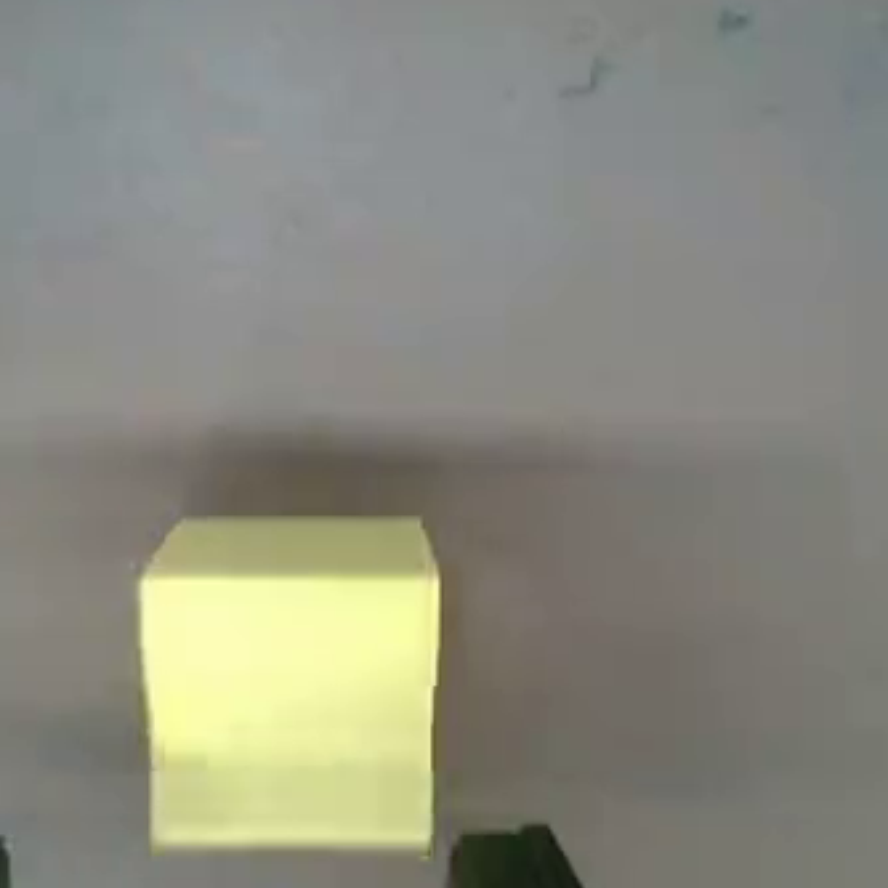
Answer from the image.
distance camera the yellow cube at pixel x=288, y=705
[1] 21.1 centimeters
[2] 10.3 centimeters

1

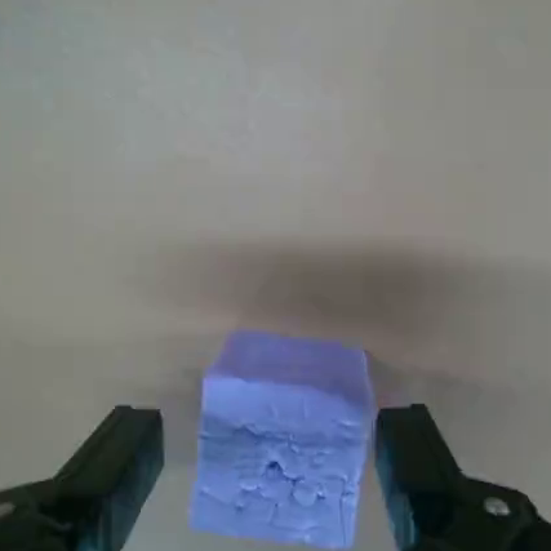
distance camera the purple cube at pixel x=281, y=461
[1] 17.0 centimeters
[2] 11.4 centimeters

1

